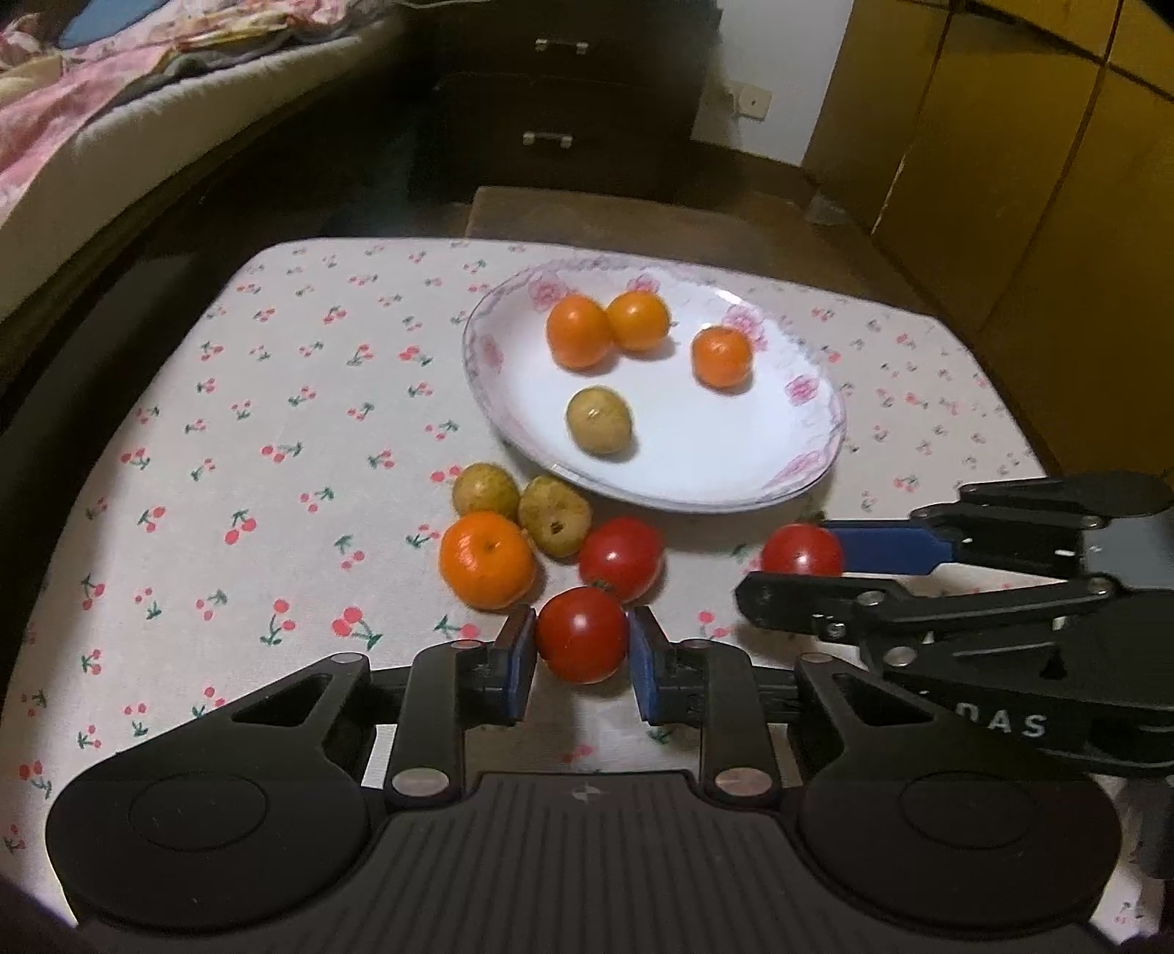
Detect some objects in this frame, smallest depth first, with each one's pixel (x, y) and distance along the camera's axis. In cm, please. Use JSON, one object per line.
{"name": "orange tangerine", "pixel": [488, 562], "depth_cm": 18.0}
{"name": "white floral plate", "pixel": [696, 449], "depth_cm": 25.2}
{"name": "orange tangerine", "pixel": [579, 331], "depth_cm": 25.4}
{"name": "orange tangerine", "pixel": [722, 357], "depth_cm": 26.6}
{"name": "orange tangerine", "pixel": [640, 321], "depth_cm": 27.2}
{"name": "dark wooden drawer cabinet", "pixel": [602, 96], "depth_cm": 82.0}
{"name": "white power outlet", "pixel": [753, 102], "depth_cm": 112.9}

